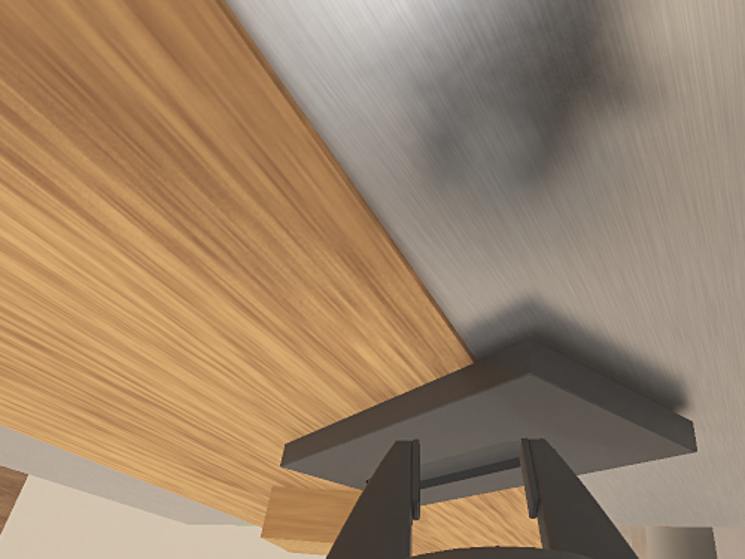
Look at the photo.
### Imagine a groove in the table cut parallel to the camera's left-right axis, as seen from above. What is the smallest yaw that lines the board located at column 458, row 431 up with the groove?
56 deg

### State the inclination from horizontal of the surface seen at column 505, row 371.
89 deg

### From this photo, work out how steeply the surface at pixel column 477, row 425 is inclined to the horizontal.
0 deg

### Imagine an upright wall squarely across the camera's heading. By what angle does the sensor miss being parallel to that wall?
32 deg

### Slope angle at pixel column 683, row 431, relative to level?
90 deg

